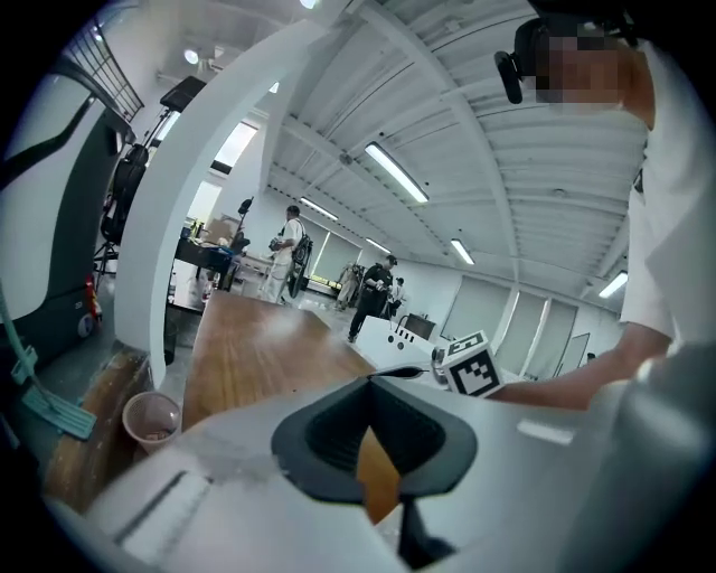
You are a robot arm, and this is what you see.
Query: Which of the table at (x=256, y=348) and the point at (x=488, y=212) is at the front, depth-wise? Format: JSON
Result: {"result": "table at (x=256, y=348)"}
Query: Does the camera see the point at (x=432, y=384) from a shorter distance than the point at (x=252, y=156)? Format: JSON
Result: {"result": true}
Query: Based on this photo, what's the distance between the point at (x=461, y=379) and the table at (x=256, y=348), in feet? Format: JSON
Result: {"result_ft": 1.7}
Query: Quick one: the point at (x=313, y=161) or the point at (x=248, y=180), which is farther out from the camera? Format: JSON
Result: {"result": "point at (x=248, y=180)"}
Query: what is distance of the point at (x=461, y=379) to the camera
Give it in feet. Format: JSON
Result: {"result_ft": 0.6}
Query: So how far away from us is the point at (x=437, y=259) in this picture, in feet? Format: JSON
Result: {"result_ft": 14.9}
